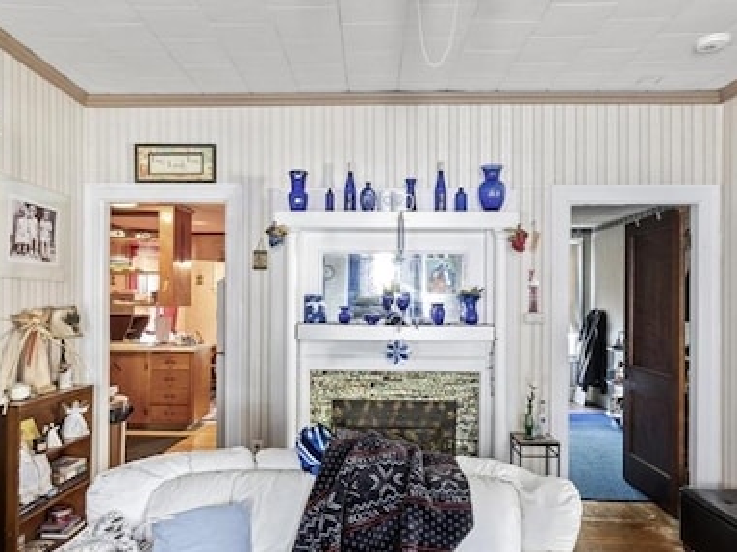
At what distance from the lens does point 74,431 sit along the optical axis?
311cm

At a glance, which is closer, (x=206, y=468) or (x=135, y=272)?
(x=206, y=468)

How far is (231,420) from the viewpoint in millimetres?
3704

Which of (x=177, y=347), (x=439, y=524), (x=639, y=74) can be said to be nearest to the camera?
(x=439, y=524)

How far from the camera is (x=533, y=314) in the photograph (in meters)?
3.66

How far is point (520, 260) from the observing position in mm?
3673

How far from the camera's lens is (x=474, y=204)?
3.68 metres

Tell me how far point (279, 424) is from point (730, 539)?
246 cm

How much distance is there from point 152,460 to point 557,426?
8.25 ft

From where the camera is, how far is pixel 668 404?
3.85 m

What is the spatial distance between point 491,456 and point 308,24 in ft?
8.43

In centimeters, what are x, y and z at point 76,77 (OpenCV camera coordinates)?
(-171, -116, 342)

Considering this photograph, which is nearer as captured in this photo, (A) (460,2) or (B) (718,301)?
(A) (460,2)

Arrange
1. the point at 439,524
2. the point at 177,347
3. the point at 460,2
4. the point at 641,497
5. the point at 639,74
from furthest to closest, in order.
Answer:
the point at 177,347, the point at 641,497, the point at 639,74, the point at 460,2, the point at 439,524

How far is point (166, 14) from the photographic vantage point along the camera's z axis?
2630mm

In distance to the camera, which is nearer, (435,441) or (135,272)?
(435,441)

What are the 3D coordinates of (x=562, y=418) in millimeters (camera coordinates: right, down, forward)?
(1196, 881, 3631)

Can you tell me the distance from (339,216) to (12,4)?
1.85 metres

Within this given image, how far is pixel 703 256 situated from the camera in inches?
142

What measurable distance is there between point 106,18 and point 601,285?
6.66m

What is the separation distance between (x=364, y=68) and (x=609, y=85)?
1.47 metres

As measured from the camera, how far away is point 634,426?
4402mm

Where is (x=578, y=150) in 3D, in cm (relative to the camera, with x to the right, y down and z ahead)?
(130, -77, 368)
